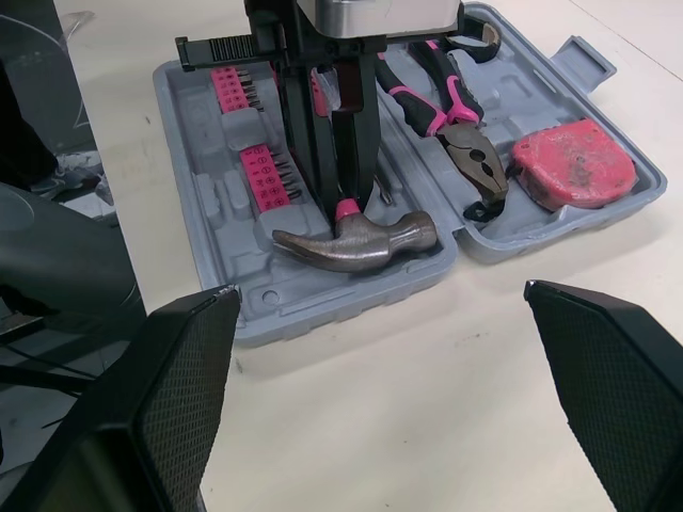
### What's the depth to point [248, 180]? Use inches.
Somewhere near 9.1 inches.

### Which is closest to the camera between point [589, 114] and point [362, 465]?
Point [362, 465], I think.

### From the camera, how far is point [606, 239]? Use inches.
It's 8.6 inches away.

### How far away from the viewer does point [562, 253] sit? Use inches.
8.5 inches, roughly.

